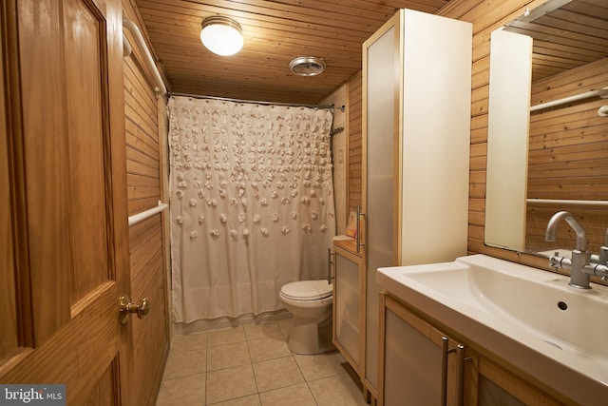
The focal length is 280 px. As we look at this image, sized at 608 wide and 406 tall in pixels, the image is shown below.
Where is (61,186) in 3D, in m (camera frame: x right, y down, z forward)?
(-0.44, -0.03, 0.50)

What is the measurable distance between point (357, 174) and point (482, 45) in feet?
4.24

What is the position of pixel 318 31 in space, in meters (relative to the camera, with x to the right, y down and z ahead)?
(0.10, -1.14, 1.83)

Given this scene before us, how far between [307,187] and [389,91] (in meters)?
1.52

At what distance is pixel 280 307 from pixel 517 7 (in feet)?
9.03

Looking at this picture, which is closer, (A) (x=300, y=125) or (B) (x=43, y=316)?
(B) (x=43, y=316)

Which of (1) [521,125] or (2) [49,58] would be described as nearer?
(2) [49,58]

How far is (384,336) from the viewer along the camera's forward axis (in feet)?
4.08

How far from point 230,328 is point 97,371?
2.24 metres

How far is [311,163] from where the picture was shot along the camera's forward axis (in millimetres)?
2783

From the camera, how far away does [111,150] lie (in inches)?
27.6

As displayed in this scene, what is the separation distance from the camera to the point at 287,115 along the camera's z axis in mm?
2695

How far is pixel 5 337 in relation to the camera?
382 mm

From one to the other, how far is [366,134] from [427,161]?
40 centimetres

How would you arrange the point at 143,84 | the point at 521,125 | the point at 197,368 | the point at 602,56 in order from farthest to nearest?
the point at 197,368 > the point at 143,84 > the point at 521,125 > the point at 602,56

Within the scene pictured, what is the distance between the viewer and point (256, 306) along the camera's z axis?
8.87ft

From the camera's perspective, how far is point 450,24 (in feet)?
4.35

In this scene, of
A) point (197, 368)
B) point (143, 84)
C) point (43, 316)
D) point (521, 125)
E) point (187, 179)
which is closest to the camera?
point (43, 316)

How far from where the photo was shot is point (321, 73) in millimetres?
2457

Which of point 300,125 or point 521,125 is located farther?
point 300,125

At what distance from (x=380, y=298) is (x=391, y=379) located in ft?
1.11

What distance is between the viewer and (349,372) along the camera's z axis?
2.02m

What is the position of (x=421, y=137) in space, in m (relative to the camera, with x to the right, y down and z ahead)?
(0.56, -0.31, 1.30)
